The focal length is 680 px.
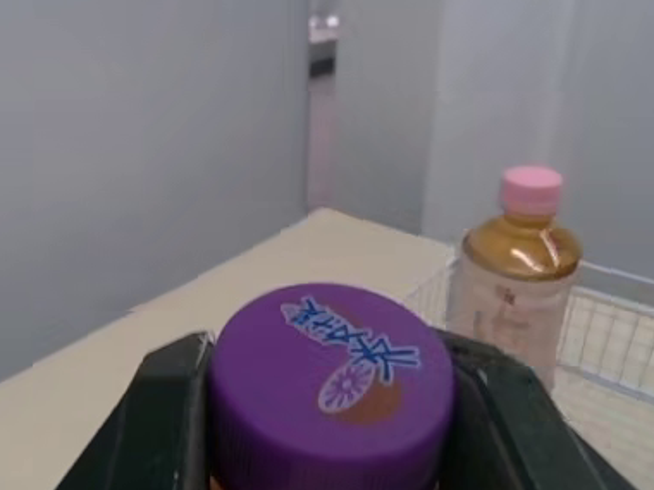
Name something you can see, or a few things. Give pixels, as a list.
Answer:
- grey wall (47, 128)

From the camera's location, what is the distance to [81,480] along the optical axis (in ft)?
0.210

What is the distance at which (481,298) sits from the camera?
0.361m

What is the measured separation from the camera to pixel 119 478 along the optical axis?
62mm

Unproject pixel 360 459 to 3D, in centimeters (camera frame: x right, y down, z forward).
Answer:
(0.4, 2.3, 7.1)

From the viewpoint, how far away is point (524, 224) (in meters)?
0.357

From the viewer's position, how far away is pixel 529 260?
1.184 ft

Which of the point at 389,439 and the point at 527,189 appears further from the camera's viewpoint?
the point at 527,189

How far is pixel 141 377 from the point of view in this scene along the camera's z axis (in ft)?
0.249

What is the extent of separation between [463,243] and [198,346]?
305mm

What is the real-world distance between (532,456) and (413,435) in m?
0.013

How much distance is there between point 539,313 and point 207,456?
11.89 inches

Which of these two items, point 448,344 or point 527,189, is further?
point 527,189

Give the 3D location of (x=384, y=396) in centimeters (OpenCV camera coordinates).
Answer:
(0.7, 1.8, 7.8)

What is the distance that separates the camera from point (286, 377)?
0.080 m

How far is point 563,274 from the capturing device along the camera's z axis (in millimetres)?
363

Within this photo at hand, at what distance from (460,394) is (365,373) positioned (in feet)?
0.037
